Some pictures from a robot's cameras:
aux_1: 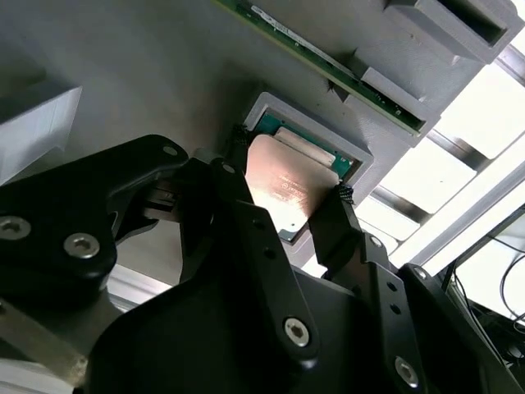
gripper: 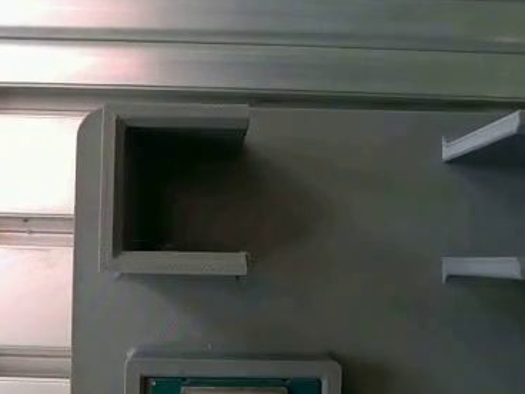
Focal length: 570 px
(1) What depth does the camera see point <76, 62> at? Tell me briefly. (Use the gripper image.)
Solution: 17.2 centimeters from the camera.
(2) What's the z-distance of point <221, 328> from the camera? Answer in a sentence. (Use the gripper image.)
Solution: The depth is 16.1 centimeters.
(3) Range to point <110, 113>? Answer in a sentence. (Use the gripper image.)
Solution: Its depth is about 12.7 centimeters.
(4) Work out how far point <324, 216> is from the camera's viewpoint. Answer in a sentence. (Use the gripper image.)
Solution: The camera is 16.8 centimeters from point <324, 216>.
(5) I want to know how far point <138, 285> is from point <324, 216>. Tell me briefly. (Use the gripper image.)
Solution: Just about 5.7 centimeters.
